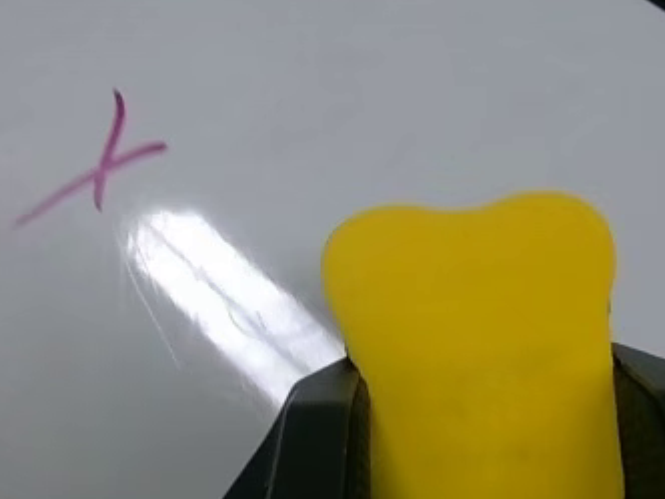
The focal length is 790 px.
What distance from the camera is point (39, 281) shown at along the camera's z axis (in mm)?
157

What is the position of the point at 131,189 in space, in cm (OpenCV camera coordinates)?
(-4.0, -1.2, 16.4)

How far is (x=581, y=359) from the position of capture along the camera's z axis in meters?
0.092

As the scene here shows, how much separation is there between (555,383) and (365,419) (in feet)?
0.075

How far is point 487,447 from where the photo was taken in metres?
0.087

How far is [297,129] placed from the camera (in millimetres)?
167

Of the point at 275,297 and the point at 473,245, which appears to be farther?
the point at 275,297

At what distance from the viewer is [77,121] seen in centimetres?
17.4

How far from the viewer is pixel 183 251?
0.157 metres

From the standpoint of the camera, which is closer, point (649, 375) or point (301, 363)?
point (649, 375)

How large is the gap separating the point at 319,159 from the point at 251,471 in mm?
97

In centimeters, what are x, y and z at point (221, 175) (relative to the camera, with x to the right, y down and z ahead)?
(-2.2, -1.5, 16.4)

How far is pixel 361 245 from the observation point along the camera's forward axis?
103 millimetres

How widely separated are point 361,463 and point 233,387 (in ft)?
0.213

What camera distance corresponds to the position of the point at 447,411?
0.090 m

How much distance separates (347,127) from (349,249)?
0.068m

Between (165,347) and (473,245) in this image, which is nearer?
(473,245)

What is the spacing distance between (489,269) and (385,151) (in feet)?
0.221

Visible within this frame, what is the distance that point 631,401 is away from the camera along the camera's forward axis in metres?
0.083

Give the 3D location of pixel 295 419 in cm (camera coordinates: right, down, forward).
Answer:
(-0.4, 1.7, 8.0)
